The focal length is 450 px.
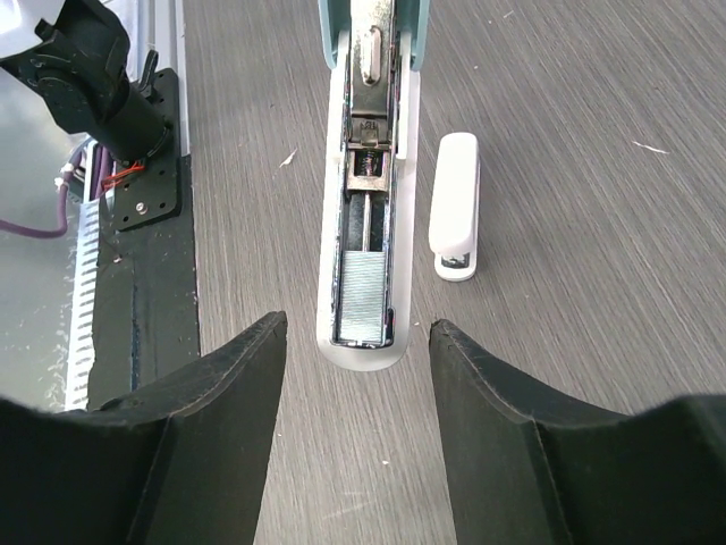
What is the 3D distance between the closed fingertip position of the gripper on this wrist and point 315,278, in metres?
0.207

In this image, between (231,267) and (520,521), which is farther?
(231,267)

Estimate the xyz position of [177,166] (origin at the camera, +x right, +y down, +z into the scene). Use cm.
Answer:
(-18.4, -10.4, 43.3)

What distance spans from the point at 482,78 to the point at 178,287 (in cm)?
32.1

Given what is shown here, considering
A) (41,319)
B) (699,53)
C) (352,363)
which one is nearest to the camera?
(352,363)

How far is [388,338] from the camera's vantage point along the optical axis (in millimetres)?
123

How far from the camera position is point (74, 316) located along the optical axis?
40.0 cm

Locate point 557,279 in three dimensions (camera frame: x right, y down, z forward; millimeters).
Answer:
(132, 5, 303)

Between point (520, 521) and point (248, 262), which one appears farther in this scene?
point (248, 262)

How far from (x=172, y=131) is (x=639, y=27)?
0.437 meters

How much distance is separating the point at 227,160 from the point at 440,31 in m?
0.239

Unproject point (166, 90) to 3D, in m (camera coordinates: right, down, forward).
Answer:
(-0.217, -0.199, 0.482)

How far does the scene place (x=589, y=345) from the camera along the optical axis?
0.926 feet

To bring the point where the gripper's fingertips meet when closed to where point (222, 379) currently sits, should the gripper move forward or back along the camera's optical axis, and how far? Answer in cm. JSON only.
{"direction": "back", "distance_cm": 6.0}

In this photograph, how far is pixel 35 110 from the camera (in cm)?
54.9

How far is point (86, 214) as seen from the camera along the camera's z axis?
44.9cm

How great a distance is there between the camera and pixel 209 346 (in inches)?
13.95

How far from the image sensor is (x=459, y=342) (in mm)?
115

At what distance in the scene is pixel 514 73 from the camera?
0.380 meters

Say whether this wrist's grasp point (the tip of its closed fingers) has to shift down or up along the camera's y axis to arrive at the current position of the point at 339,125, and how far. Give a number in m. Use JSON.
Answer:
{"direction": "up", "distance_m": 0.061}

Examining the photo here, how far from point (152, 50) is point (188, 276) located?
278mm

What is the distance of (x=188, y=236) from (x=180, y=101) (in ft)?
0.583

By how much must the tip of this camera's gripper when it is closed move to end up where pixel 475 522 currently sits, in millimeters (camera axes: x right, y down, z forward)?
(25, 32, -62)

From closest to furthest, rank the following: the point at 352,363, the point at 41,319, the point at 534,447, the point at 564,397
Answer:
the point at 534,447, the point at 564,397, the point at 352,363, the point at 41,319

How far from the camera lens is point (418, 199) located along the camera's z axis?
1.171 feet

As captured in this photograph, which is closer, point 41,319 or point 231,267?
point 231,267

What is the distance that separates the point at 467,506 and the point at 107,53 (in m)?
0.411
